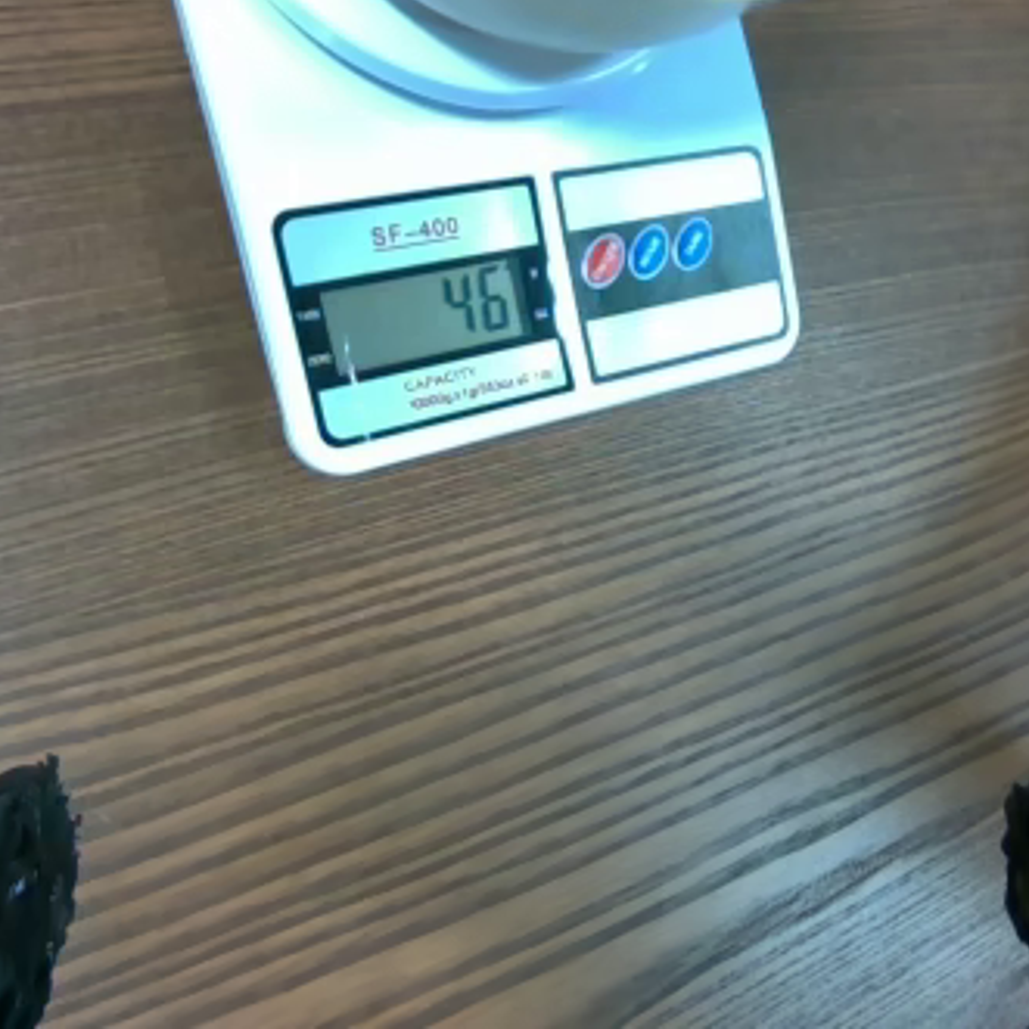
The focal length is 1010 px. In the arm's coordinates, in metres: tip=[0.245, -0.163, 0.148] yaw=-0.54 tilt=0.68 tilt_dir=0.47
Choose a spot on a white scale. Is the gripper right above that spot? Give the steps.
White scale: pixel (511, 209)
Where the gripper would land: (294, 677)
Offset right in the image ≈ 0.045 m
Offset up in the image ≈ 0.116 m
Image right, in the arm's axes = (cos(yaw), sin(yaw)) = (cos(-0.54), sin(-0.54)) = (0.858, -0.514)
Image up, in the arm's axes = (-sin(yaw), cos(yaw)) = (0.514, 0.858)
Move = offset right * image right + offset up * image up = 0.045 * (0.858, -0.514) + 0.116 * (0.514, 0.858) = (0.098, 0.076) m
Goal = tip + move = (0.245, -0.163) + (0.098, 0.076) = (0.343, -0.087) m
Distance to move = sqrt(0.098^2 + 0.076^2) = 0.124 m
Lined up (within 0.02 m)? 0.124 >= 0.02, so no
